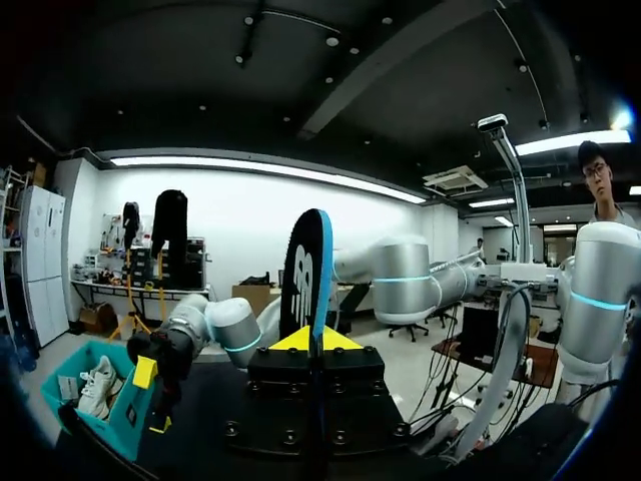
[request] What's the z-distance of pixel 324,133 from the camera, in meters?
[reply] The camera is 3.237 m from pixel 324,133.
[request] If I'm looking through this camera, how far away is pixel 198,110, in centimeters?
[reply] About 231.3 cm from the camera.
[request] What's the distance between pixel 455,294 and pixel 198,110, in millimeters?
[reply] It's about 3556 mm.
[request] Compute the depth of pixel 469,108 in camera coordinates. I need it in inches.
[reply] It's roughly 71.8 in from the lens.
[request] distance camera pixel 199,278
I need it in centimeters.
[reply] I'd estimate 236.9 cm.
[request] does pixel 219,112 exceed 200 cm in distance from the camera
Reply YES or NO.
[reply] YES
